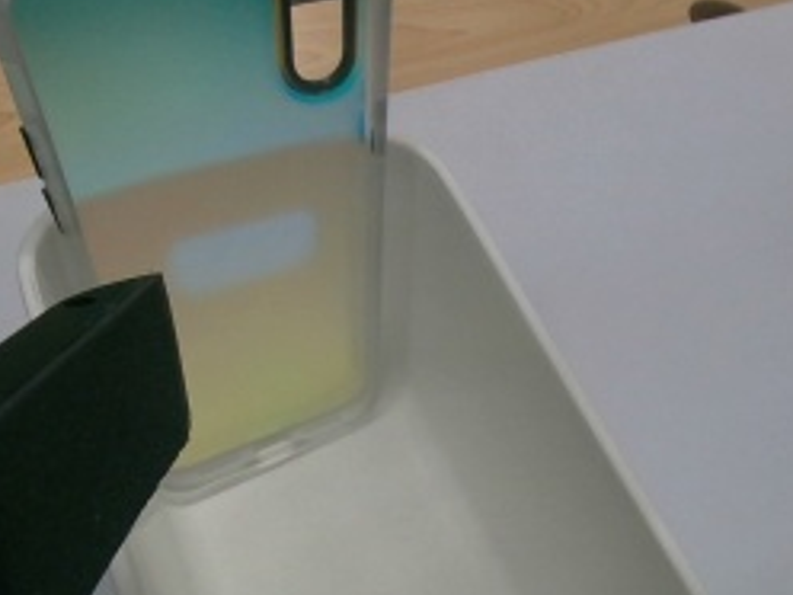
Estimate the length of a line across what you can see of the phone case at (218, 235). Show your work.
Actual size ≈ 8.2 cm
Edge pixels: (55, 235), (382, 235)
Size in pixels = 382 - 55 = 327 px
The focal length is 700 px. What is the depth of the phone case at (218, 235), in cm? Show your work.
Distance = focal length * actual size / size in pixels = 700 * 8.2 / 327 = 17.6 cm
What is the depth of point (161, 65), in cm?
13.5
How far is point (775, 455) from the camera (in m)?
0.263
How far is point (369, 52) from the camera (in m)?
0.156
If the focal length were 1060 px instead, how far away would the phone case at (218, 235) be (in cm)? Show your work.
Distance = focal length * actual size / size in pixels = 1060 * 8.2 / 327 = 26.6 cm
